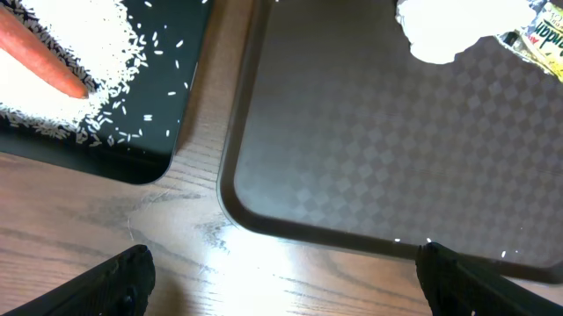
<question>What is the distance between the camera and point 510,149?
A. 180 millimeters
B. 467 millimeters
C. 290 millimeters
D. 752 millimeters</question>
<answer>C</answer>
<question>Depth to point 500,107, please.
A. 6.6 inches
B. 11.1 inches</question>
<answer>B</answer>
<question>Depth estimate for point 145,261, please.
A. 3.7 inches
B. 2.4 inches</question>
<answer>A</answer>
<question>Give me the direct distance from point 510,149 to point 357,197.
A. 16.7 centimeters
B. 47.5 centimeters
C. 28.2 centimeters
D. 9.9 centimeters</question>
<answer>A</answer>
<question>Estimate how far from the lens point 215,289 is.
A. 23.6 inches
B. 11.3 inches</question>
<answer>B</answer>
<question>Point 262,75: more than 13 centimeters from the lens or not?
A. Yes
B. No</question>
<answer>A</answer>
